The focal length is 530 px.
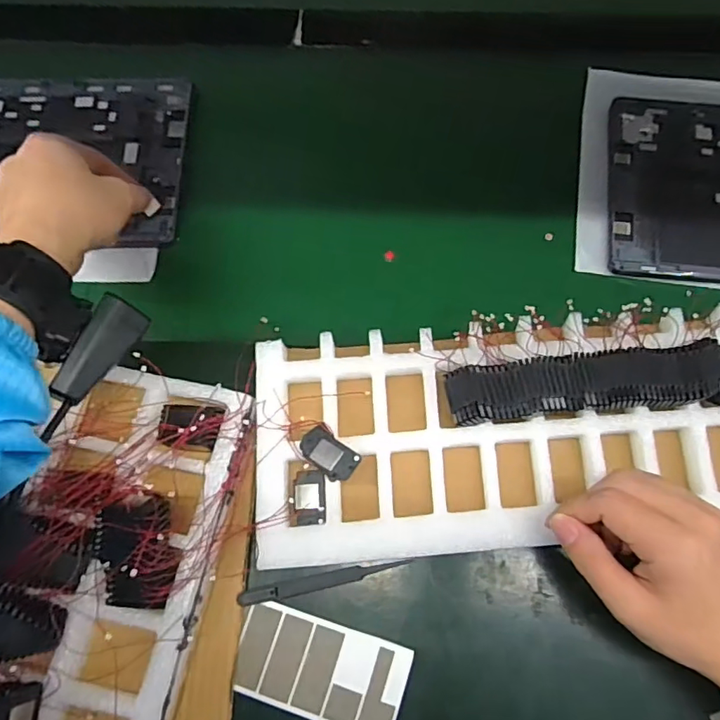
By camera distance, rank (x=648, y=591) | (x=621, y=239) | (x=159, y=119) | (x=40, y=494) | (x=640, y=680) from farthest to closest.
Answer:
(x=159, y=119) → (x=621, y=239) → (x=40, y=494) → (x=640, y=680) → (x=648, y=591)

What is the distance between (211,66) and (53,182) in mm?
242

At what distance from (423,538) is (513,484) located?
0.08 metres

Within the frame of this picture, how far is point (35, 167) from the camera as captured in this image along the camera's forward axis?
359 millimetres

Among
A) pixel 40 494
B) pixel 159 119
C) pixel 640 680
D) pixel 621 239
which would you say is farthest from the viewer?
pixel 159 119

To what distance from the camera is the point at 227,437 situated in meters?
0.35

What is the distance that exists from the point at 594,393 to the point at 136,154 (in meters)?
0.42

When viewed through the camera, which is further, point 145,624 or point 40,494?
point 40,494

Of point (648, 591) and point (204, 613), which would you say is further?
point (204, 613)

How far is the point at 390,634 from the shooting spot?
12.92 inches

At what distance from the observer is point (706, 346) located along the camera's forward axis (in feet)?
1.06

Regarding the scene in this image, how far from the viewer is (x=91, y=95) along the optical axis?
0.52m

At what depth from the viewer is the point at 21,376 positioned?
0.941ft

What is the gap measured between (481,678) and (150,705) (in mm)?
200

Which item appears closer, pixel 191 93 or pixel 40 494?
pixel 40 494

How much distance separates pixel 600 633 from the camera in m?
0.31

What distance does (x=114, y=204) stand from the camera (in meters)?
0.38

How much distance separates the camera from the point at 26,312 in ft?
1.02

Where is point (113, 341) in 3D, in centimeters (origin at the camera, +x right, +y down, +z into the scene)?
(-14.9, -0.8, 34.9)

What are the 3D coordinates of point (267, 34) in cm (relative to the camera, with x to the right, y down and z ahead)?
(-7.8, -28.7, 53.0)

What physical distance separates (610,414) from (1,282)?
1.173 feet

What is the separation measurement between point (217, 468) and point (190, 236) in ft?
0.71

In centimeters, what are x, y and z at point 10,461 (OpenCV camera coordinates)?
(-18.0, 5.7, 29.5)
